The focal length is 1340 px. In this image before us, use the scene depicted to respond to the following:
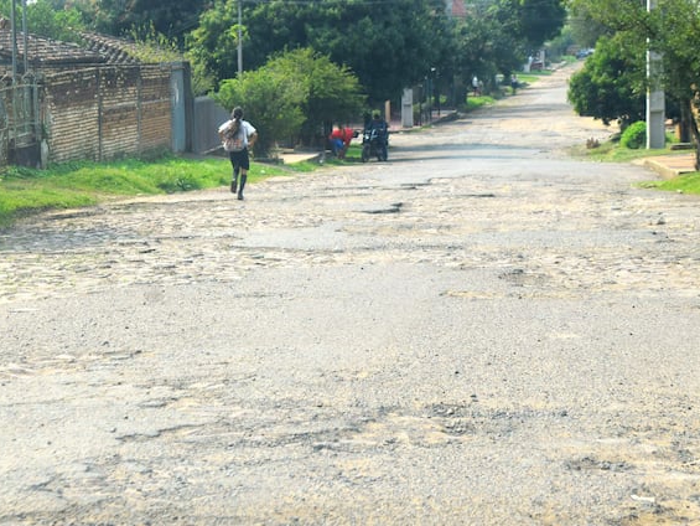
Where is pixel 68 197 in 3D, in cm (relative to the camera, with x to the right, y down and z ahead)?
(-466, -108, 2215)

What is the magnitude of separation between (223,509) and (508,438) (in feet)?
5.74

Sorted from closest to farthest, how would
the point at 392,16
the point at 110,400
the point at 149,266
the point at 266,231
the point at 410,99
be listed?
the point at 110,400 < the point at 149,266 < the point at 266,231 < the point at 392,16 < the point at 410,99

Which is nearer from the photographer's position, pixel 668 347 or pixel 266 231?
pixel 668 347

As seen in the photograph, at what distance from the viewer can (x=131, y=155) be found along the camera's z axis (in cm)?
3347

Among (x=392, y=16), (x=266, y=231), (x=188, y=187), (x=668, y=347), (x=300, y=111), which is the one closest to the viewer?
(x=668, y=347)

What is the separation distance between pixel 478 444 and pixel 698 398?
1.66 m

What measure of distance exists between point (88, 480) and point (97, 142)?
2573 cm

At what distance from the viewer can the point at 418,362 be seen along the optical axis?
28.1 feet

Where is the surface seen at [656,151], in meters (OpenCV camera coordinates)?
(9.66, -3.50, 42.40)

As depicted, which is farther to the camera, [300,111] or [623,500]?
[300,111]

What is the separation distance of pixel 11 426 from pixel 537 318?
4588 mm

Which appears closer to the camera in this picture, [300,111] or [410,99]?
[300,111]

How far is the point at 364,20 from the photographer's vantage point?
161 ft

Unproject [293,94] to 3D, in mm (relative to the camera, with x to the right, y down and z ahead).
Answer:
(-1733, -5103, 40670)

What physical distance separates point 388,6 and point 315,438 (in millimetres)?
45090

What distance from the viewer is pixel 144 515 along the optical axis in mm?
5424

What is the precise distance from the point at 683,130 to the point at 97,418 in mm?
40111

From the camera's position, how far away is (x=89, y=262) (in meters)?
13.6

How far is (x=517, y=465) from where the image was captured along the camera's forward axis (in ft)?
20.2

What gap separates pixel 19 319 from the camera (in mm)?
10175

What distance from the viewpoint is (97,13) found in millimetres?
61806

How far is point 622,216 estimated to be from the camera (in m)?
18.1
